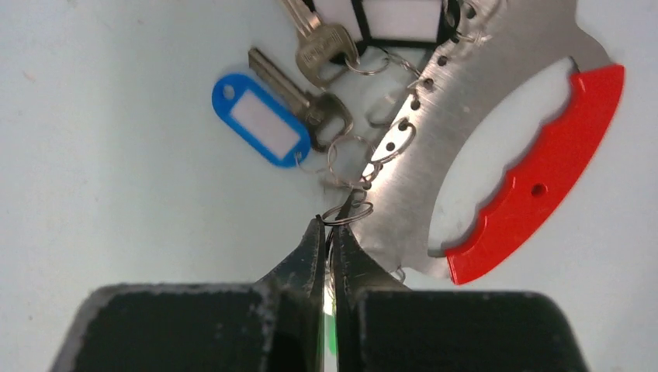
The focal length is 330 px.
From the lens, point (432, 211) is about 159 millimeters away.
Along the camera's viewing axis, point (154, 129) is 146 millimeters out.
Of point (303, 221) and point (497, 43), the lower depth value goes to point (497, 43).
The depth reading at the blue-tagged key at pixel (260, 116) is 144 millimeters.
